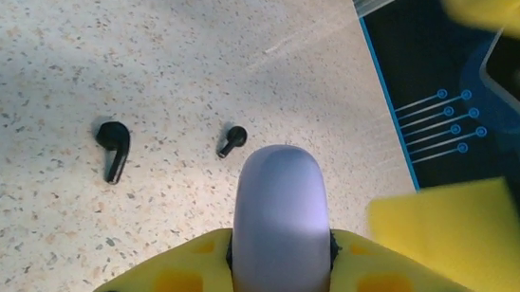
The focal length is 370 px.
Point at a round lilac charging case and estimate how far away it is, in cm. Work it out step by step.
Pixel: (279, 212)
Edge pixels: (232, 245), (329, 245)
Apparent size = 329 - 232 = 97 px
Actual size ~ 1.9 cm
Depth = focal length * actual size / apparent size = 370 * 1.9 / 97 = 7.2 cm
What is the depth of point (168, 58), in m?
0.260
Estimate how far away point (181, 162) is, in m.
0.236
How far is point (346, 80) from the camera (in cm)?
55.8
